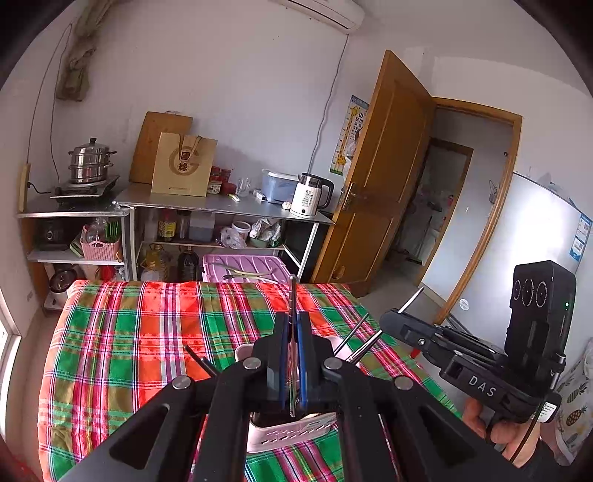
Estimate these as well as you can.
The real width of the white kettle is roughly 0.217 m.
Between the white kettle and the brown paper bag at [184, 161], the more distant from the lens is the white kettle.
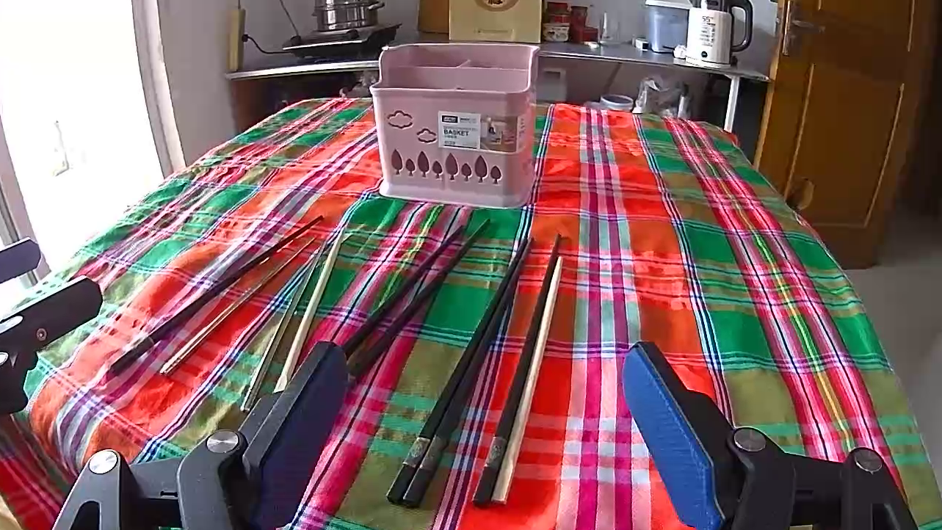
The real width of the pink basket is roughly 0.148 m.
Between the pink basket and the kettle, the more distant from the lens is the kettle.
